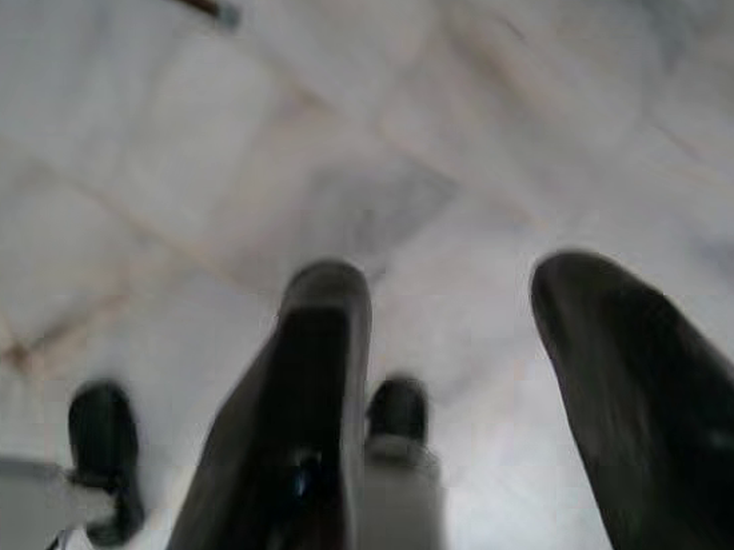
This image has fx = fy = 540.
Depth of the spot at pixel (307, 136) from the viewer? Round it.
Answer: ~68 centimeters.
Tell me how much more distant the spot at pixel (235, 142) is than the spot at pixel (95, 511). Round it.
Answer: ~10 centimeters.
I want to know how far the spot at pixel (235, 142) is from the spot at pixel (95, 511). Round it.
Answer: ~45 centimeters.
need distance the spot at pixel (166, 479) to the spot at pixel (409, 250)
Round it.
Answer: ~41 centimeters.
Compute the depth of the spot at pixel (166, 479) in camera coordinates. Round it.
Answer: ~67 centimeters.
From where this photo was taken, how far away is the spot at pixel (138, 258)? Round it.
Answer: ~69 centimeters.
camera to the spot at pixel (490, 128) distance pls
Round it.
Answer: ~67 centimeters.
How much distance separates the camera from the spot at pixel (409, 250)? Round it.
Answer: ~67 centimeters.
